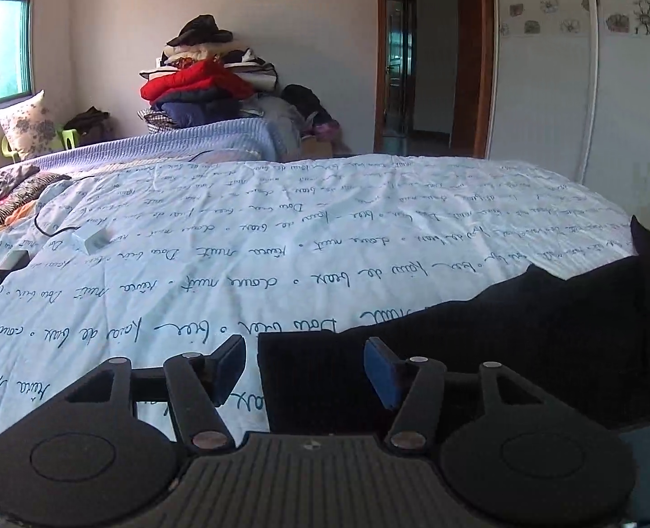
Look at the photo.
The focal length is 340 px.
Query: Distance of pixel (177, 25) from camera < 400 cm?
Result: yes
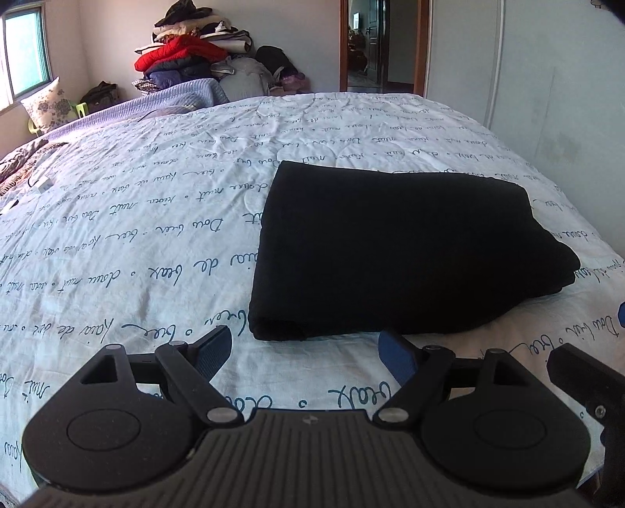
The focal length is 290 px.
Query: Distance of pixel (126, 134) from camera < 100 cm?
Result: yes
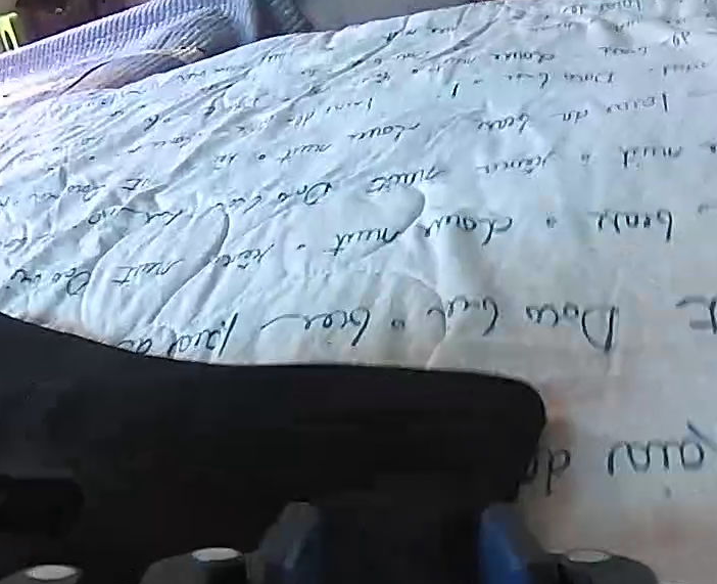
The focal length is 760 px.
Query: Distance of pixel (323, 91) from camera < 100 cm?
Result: yes
